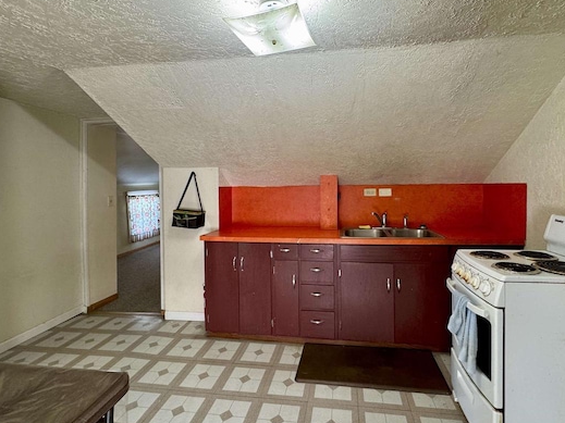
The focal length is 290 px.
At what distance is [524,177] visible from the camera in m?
2.10

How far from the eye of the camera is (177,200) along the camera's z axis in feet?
10.5

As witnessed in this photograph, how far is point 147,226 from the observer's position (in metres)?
6.55

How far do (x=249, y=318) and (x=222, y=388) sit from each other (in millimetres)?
676

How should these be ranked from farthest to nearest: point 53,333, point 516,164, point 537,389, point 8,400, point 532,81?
point 53,333
point 516,164
point 532,81
point 537,389
point 8,400

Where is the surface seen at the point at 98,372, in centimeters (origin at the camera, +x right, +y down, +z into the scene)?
(-64, 56, 114)

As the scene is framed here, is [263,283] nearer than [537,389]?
No

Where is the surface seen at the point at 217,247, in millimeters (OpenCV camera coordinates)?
(-584, 319, 2782)

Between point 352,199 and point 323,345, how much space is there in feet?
4.78

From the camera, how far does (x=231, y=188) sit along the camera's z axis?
343 centimetres

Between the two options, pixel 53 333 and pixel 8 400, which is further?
pixel 53 333

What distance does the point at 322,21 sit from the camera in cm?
142

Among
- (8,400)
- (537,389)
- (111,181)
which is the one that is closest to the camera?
(8,400)

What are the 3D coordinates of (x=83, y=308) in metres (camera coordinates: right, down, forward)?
(-2.17, 1.05, 3.52)

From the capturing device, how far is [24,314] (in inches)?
116

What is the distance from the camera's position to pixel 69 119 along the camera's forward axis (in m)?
3.29

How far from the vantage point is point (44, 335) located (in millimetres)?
3052

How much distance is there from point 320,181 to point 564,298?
213cm

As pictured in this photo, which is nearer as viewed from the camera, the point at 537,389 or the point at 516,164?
the point at 537,389

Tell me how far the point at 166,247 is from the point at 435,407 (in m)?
2.73

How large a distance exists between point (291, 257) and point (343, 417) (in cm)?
119

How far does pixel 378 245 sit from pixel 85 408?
2027 mm

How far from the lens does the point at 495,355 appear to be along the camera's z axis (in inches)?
52.0
